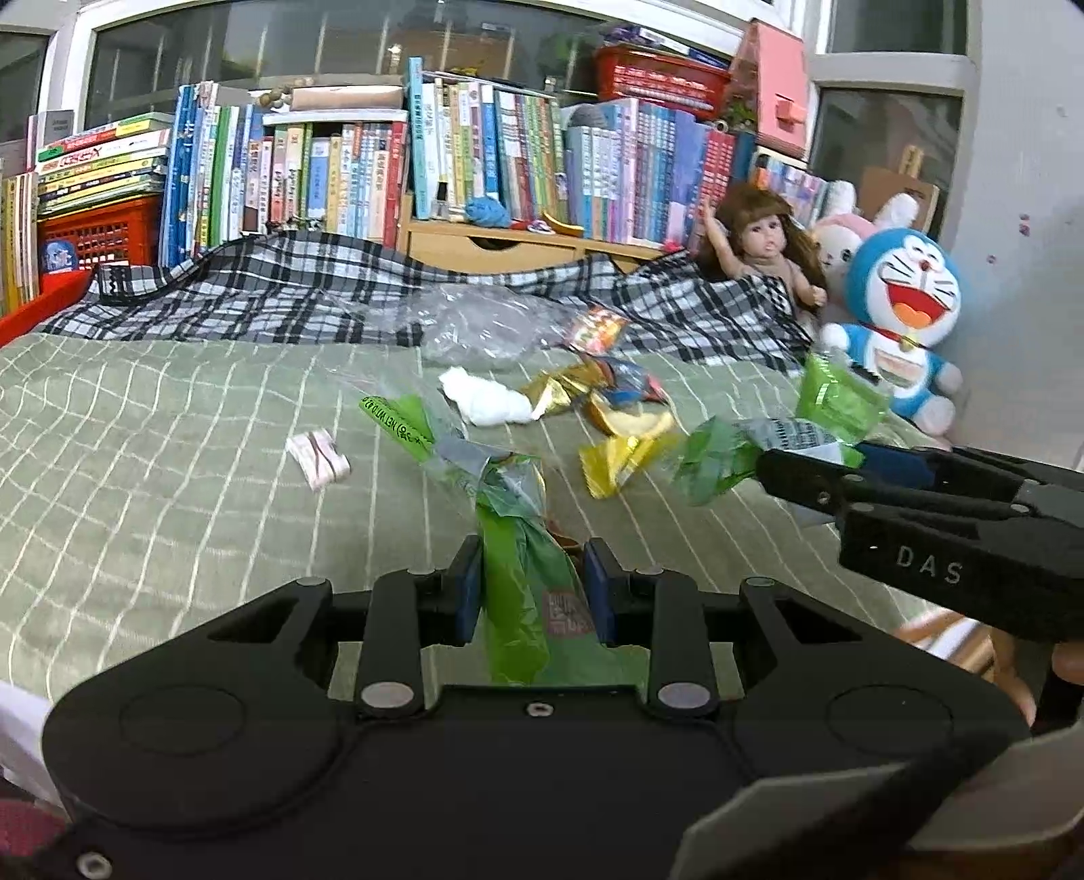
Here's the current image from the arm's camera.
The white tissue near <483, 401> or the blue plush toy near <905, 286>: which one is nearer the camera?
the white tissue
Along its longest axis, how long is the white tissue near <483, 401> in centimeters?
~6.8 cm
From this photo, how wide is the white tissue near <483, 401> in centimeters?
~3.4 cm
